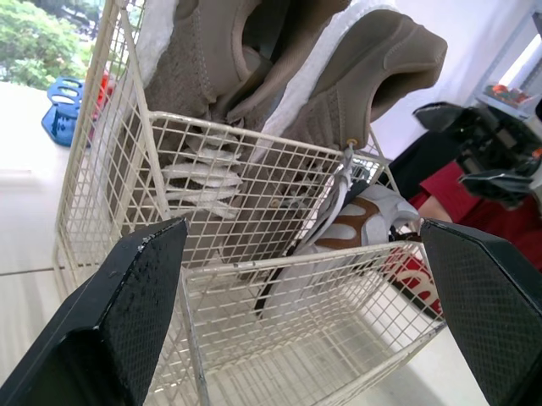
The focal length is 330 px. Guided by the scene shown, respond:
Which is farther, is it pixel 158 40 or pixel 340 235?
pixel 340 235

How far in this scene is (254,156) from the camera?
0.224m

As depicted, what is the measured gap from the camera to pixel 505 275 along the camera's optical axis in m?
0.066

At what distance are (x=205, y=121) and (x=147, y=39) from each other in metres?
0.050

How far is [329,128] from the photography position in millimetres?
252

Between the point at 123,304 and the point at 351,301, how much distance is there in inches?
13.52

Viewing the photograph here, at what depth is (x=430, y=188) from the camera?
879mm

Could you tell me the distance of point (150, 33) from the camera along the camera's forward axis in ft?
0.551

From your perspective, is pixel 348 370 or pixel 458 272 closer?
pixel 458 272

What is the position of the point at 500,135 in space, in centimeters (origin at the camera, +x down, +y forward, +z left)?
(-6.0, 28.3, -19.7)

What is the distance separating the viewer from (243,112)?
0.601 feet

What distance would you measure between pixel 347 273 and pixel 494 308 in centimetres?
22.0

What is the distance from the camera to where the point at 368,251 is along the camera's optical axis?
0.832 feet

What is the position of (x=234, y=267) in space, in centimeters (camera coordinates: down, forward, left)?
(3.0, 16.2, 1.8)

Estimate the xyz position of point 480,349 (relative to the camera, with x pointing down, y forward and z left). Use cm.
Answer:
(3.2, 7.2, -4.6)

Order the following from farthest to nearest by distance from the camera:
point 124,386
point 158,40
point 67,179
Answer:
point 67,179, point 158,40, point 124,386

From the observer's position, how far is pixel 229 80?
0.166 m

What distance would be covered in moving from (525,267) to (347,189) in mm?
198

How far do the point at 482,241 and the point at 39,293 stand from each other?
11.21 inches

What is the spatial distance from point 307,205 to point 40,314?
0.705ft

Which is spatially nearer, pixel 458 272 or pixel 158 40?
pixel 458 272

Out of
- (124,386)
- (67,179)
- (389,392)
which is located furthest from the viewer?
(389,392)

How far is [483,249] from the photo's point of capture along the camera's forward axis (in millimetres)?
73
